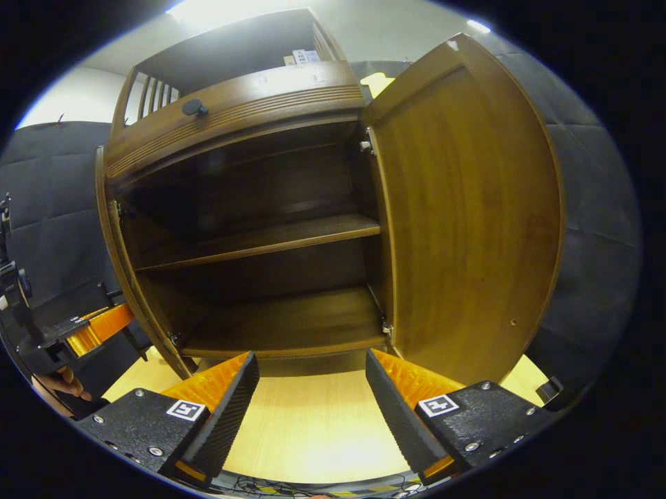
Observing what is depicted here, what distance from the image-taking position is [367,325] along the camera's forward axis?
19.53 inches

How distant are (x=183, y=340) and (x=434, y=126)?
70.1 centimetres

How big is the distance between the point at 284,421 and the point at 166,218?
2.136ft

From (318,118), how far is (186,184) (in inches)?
21.19

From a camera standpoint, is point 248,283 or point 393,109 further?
point 248,283

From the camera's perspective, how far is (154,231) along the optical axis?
16.97 inches

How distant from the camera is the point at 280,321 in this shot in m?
0.562

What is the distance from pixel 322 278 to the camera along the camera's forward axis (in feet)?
2.436

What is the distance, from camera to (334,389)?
404mm

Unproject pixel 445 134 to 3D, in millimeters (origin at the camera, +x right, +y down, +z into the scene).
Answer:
(102, -114, 151)

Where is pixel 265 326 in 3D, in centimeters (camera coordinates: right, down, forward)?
(-17.7, 23.5, 53.9)

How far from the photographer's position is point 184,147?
281mm

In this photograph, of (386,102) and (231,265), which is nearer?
(386,102)

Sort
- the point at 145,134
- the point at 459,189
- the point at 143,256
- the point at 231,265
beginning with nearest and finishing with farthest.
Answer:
the point at 459,189 → the point at 145,134 → the point at 143,256 → the point at 231,265

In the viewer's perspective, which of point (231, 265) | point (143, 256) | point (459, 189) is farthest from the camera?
point (231, 265)

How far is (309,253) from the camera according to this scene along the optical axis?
713 millimetres

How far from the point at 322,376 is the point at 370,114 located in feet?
1.973

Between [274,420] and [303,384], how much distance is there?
130 millimetres

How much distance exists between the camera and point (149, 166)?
28.6 centimetres

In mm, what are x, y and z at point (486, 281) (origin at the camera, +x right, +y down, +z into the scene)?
(127, 28, 148)

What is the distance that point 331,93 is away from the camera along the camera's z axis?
28.0cm

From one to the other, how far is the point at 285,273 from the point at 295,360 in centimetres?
32.7

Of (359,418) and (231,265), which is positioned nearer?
(359,418)
